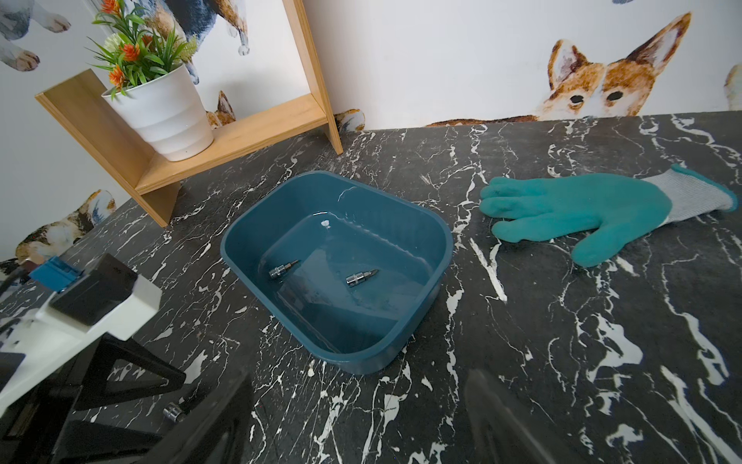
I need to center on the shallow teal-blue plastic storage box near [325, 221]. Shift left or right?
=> Left, I think.
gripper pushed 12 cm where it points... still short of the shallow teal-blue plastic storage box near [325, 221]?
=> Yes.
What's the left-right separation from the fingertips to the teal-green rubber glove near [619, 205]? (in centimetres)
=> Something like 26.9 cm right.
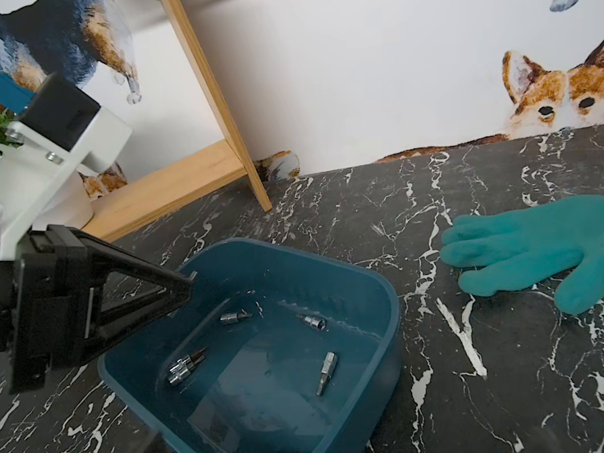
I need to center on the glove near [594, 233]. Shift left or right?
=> Right, I think.
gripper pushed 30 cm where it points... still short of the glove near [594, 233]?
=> No.
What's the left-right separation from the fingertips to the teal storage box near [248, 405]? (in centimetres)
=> Something like 8.5 cm left.
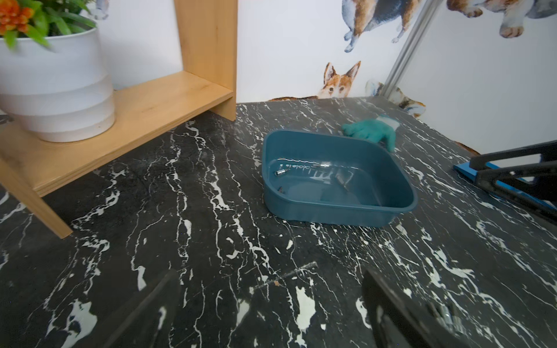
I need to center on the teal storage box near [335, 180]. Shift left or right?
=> Right, I think.
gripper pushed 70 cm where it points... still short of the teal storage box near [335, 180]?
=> No.
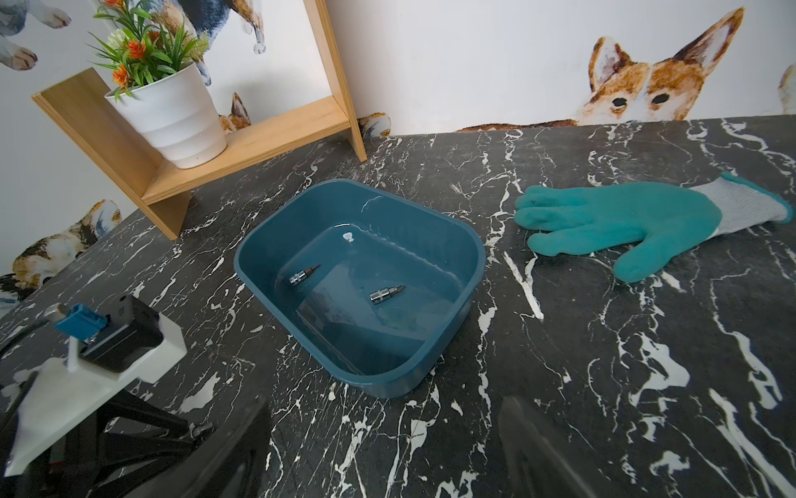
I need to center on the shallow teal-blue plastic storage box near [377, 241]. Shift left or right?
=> Left, I think.
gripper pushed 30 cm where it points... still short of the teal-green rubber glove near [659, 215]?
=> No.
